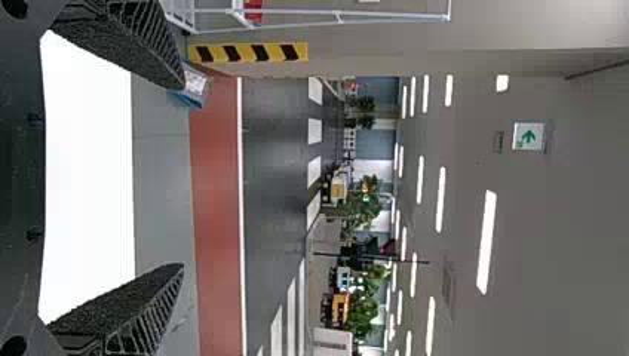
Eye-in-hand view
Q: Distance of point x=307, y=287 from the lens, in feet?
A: About 23 feet.
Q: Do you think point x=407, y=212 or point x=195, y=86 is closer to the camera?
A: Point x=195, y=86 sits closer.
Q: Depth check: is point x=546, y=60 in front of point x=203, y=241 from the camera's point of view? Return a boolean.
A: True
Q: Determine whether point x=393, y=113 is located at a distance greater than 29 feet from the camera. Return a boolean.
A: True
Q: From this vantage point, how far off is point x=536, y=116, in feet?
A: 10 feet, roughly.
